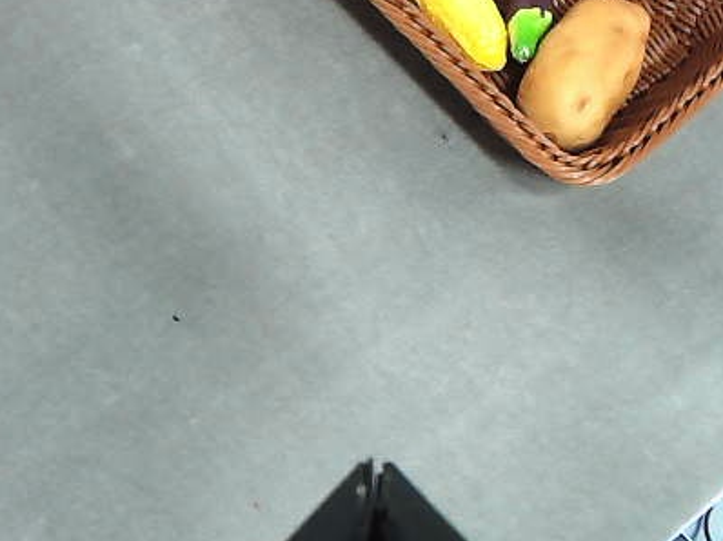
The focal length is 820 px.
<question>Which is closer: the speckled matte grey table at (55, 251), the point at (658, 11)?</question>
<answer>the speckled matte grey table at (55, 251)</answer>
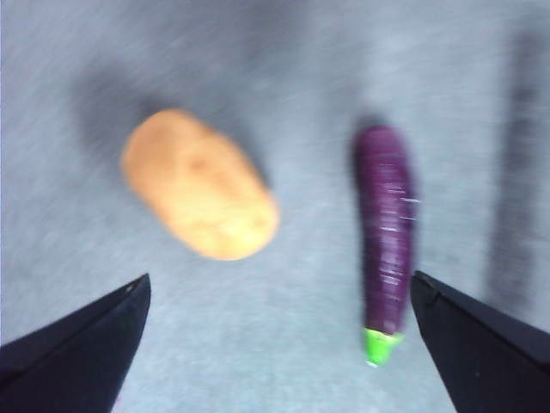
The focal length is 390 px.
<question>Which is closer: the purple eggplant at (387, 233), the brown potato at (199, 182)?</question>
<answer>the brown potato</answer>
